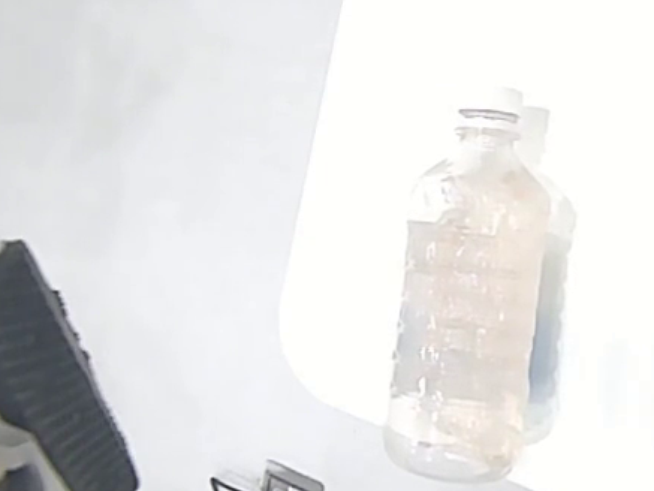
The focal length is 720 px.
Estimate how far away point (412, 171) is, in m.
0.388
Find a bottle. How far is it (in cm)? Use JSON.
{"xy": [478, 208], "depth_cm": 35.3}
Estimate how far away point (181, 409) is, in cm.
125.1
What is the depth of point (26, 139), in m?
1.392
